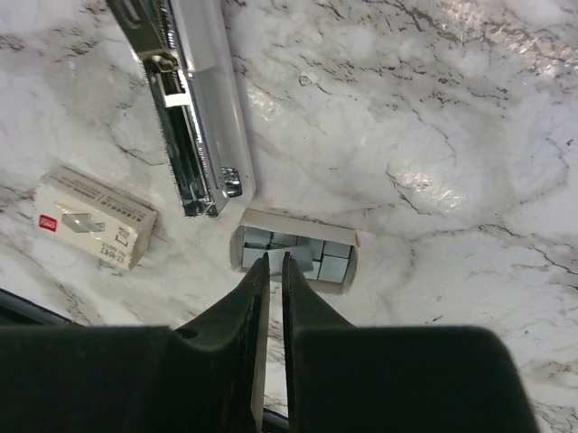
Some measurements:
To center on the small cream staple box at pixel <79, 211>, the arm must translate left.
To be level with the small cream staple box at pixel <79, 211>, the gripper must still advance 0.032 meters.
